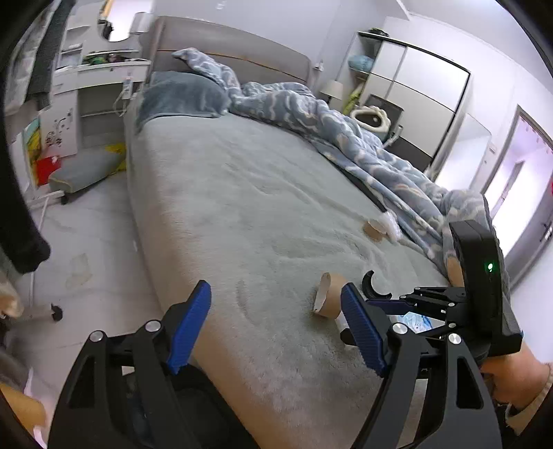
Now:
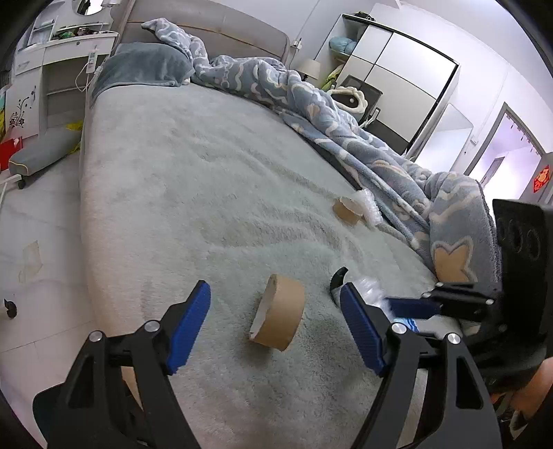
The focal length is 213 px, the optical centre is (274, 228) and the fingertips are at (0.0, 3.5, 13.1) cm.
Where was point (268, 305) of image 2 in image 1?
[326, 290]
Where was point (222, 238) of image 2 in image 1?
[287, 252]
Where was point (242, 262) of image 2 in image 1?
[302, 267]
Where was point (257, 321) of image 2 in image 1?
[318, 302]
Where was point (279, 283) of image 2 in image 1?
[332, 277]
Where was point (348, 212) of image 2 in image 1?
[375, 231]
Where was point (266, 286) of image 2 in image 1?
[320, 282]
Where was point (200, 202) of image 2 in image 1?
[268, 226]
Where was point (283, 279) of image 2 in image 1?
[334, 275]
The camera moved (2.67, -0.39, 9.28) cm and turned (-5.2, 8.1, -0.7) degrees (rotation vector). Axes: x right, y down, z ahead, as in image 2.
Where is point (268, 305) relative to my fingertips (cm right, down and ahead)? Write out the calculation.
Match in image 1: (326, 290)
Lens distortion: small
Without the rotation = (326, 290) rotated by (5.2, -8.1, 0.7) degrees = (294, 269)
Disparity in y = 269 - 305 = -36 px
Pixels from centre = 269 - 228 = 41 px
Depth = (focal length · move down - pixels from centre · move ahead) / disparity = (213 · (-0.39) - 41 · 9.28) / (-36) = (-83.07 - 380.48) / (-36) = -463.55 / (-36) = 12.9 cm
Right of the camera ≈ -0.4 cm
Down from the camera ≈ 4.9 cm
Offset = (right, down, depth) - fingertips = (-0.4, 4.9, 12.9) - (0.0, 3.5, 13.1) = (-0.4, 1.4, -0.2) cm
If I closed now, would that point be between the fingertips? maybe
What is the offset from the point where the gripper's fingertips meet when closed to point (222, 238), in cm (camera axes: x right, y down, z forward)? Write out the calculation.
Match in image 1: (287, 252)
Lens distortion: small
Without the rotation = (287, 252) rotated by (5.2, -8.1, 0.7) degrees = (257, 233)
Disparity in x = 257 - 222 = 35 px
Pixels from centre = 257 - 274 = -17 px
Depth = (focal length · move right - pixels from centre · move ahead) / disparity = (213 · 2.67 - (-17) · 9.28) / 35 = (568.71 - (-157.76)) / 35 = 726.47 / 35 = 20.8 cm
Right of the camera = (x - centre x) · depth / focal length = (222 - 274) · 20.8 / 213 = -5.1 cm
Down from the camera = (y - centre y) · depth / focal length = (238 - 228) · 20.8 / 213 = 1.0 cm
Offset = (right, down, depth) - fingertips = (-5.1, 1.0, 20.8) - (0.0, 3.5, 13.1) = (-5.1, -2.5, 7.7) cm
If I closed now, would that point be between the fingertips? no
